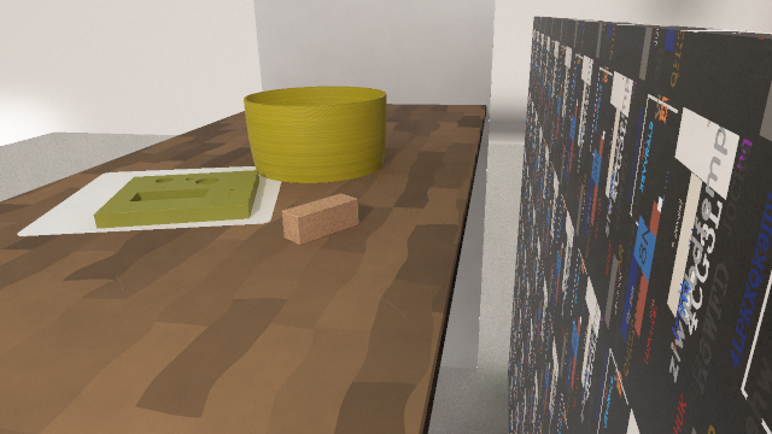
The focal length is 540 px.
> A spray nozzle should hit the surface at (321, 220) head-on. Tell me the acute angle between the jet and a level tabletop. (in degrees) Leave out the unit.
0
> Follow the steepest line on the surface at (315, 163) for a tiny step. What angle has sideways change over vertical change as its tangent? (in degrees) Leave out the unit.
6
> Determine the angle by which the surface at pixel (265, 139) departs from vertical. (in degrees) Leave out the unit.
3
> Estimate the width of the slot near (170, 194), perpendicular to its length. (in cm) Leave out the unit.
4.1
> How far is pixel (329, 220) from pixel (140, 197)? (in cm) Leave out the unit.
30.5
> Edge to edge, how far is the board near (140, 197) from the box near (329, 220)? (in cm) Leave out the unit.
8.8
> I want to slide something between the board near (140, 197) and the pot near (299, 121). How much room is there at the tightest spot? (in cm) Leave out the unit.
1.7
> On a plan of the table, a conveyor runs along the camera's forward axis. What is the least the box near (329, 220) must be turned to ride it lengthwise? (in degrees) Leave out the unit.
46
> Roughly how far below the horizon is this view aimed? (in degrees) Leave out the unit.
20
